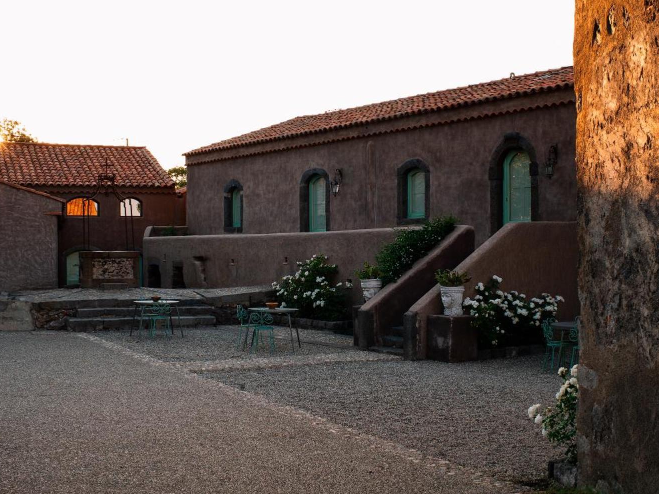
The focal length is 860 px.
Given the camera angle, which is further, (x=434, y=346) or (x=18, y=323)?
(x=18, y=323)

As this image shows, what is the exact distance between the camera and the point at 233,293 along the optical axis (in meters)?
17.7

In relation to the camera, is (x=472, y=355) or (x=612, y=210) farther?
(x=472, y=355)

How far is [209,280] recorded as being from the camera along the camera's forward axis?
2198cm

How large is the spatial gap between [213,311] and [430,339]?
651 cm

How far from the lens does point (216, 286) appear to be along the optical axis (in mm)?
21644

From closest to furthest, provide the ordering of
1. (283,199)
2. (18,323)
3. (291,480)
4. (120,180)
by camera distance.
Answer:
1. (291,480)
2. (18,323)
3. (283,199)
4. (120,180)

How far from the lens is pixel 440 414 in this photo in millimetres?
8029

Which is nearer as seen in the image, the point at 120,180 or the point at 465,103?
the point at 465,103

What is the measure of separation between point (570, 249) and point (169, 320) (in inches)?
281

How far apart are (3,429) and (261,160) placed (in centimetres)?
1707

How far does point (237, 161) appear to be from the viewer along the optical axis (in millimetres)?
25005

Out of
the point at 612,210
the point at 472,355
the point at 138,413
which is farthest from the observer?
the point at 472,355

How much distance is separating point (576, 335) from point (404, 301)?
3.58 metres

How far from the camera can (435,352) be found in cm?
1193

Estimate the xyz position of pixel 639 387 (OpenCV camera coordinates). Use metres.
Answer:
(1.62, 0.73, 4.47)

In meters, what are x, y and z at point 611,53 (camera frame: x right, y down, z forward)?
(1.60, -1.10, 4.82)

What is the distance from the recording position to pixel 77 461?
6.23 meters

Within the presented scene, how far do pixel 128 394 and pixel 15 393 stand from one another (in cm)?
120

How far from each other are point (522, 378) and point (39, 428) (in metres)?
5.56

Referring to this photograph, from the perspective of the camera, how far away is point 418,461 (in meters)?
6.21

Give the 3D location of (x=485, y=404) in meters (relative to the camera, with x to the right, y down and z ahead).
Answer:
(1.55, 1.56, 8.55)

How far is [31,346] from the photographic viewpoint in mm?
13718
